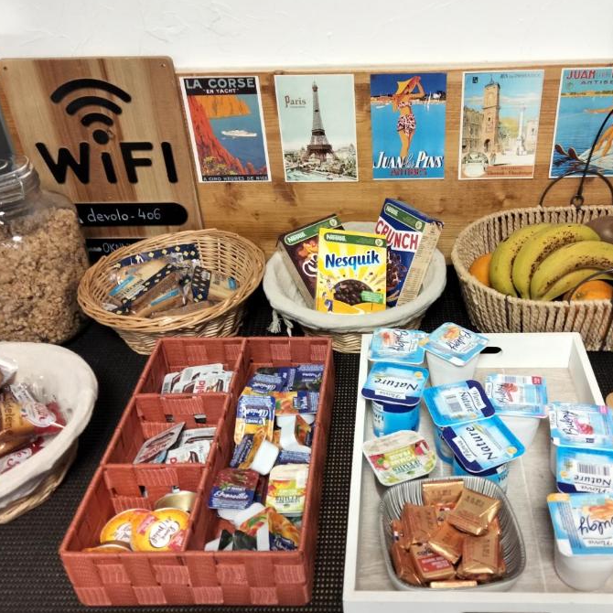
**distance the banana bunch seen at <595, 253> and the red plastic crate seen at <204, 522>**
52.9 centimeters

**10 centimeters wide hole, the red plastic crate seen at <204, 522> pass or not**
No

**What depth does the camera see the banana bunch seen at <595, 253> at?**
101.4 centimeters

